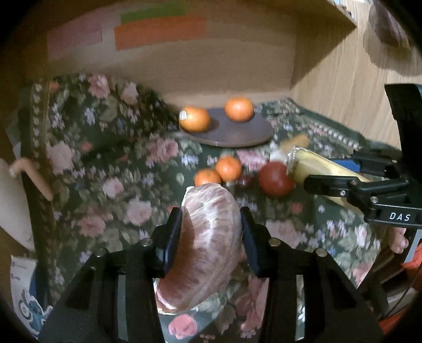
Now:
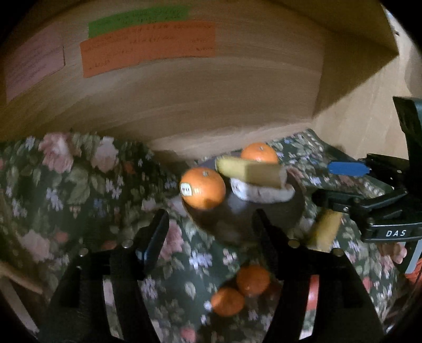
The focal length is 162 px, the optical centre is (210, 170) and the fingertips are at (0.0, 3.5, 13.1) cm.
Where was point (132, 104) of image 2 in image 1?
[147, 68]
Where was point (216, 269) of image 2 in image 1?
[201, 165]
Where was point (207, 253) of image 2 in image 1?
[195, 156]
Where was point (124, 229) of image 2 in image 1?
[134, 145]
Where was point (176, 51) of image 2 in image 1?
[179, 35]
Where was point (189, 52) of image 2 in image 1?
[188, 36]
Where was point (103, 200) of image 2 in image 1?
[124, 121]
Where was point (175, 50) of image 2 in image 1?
[178, 35]
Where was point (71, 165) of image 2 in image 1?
[108, 94]
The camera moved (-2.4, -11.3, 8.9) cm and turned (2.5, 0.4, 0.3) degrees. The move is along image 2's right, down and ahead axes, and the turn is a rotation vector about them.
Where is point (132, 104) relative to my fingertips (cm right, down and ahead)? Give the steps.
Match in image 1: (147, 68)
Lens distortion: too large to triangulate
Depth ≈ 21.5 cm
Right of the camera ≈ -12.1 cm
Down from the camera ≈ -10.2 cm
Offset = (right, down, depth) − fingertips = (-12.1, -10.2, 21.5) − (0.0, 3.5, 13.1) = (-12.1, -13.7, 8.4) cm
Between the fingers? no
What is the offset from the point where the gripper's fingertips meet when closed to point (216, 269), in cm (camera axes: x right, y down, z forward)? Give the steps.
Match in image 1: (201, 165)
Lens distortion: too large to triangulate
Depth ≈ 16.7 cm
Right of the camera ≈ 0.7 cm
Down from the camera ≈ 11.8 cm
Offset = (right, down, depth) − fingertips = (0.7, 11.8, 16.7) − (0.0, 3.5, 13.1) = (0.7, 8.3, 3.6) cm
Between the fingers? no
